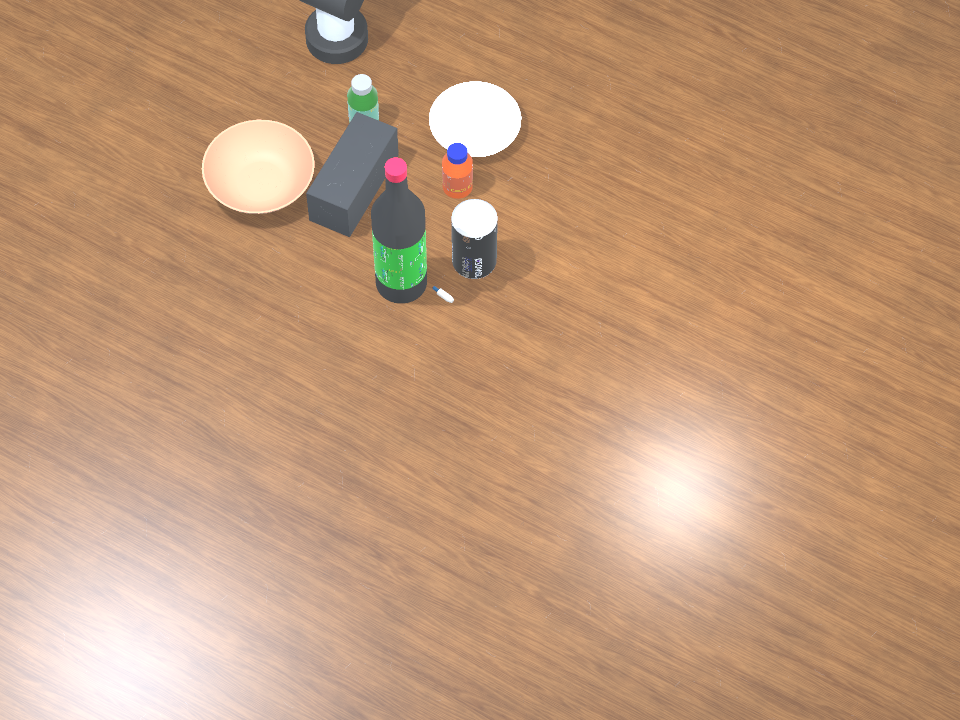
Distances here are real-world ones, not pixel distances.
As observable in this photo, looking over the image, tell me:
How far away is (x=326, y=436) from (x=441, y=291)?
284 millimetres

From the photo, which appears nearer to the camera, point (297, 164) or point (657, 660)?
point (657, 660)

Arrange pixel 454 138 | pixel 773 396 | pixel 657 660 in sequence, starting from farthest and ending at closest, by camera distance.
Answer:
pixel 454 138
pixel 773 396
pixel 657 660

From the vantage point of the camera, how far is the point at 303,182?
3.404 metres

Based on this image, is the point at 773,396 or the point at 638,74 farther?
the point at 638,74

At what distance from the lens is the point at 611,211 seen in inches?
134.29

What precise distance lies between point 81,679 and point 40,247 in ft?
2.268

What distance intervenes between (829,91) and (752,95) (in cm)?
12.0

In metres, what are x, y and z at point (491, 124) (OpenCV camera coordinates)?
(0.018, -0.361, 3.483)

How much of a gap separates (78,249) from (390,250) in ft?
1.637

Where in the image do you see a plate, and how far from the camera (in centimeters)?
(475, 118), 348.8 centimeters

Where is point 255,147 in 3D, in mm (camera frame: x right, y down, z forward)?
(-341, -322, 3449)

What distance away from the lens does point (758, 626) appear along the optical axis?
10.123 ft

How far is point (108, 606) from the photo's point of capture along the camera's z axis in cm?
309.6

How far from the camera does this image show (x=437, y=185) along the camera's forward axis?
11.261 ft

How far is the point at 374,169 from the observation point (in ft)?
11.047

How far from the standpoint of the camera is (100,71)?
3533 mm

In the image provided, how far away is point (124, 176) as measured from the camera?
343.8 cm
